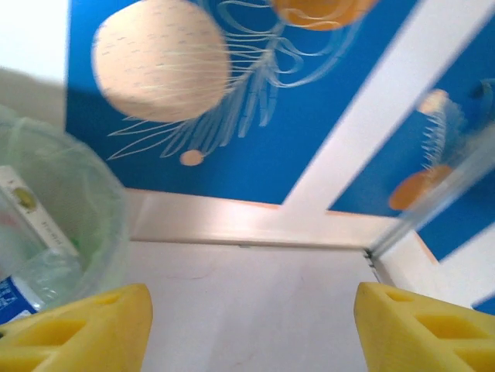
The blue label at [14, 306] has a depth from the camera of 24.8 centimetres.
To line the gripper up with the blue label at [14, 306] in its own frame, it must move 12.5 centimetres down.
Relative to my fingers, the blue label at [14, 306] is on my left.
